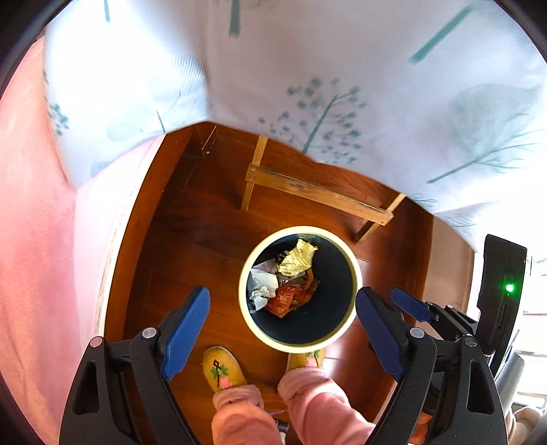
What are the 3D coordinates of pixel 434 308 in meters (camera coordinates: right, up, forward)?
(0.138, -0.067, 0.147)

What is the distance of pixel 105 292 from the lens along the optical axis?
23.6cm

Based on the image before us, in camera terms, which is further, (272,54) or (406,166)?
(406,166)

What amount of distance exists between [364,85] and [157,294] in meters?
0.633

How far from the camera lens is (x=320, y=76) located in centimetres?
8.0

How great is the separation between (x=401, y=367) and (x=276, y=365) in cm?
62.3

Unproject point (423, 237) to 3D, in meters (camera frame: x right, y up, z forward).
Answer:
(0.585, -0.010, 0.736)

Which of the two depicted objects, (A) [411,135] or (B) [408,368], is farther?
(A) [411,135]

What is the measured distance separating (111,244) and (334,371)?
739 millimetres

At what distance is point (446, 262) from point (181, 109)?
824mm

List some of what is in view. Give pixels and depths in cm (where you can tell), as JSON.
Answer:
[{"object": "yellow printed paper", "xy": [295, 259], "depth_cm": 48.3}, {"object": "orange wrapper", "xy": [291, 300], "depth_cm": 52.4}, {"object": "round bin", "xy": [352, 291]}]

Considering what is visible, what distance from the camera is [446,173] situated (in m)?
0.118

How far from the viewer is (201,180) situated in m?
0.578

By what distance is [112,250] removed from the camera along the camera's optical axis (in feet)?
0.816

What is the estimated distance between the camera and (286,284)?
527 millimetres

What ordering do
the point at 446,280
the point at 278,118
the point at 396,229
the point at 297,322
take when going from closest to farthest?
the point at 278,118, the point at 297,322, the point at 446,280, the point at 396,229

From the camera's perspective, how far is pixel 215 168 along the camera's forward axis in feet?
1.947

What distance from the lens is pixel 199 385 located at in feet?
1.626
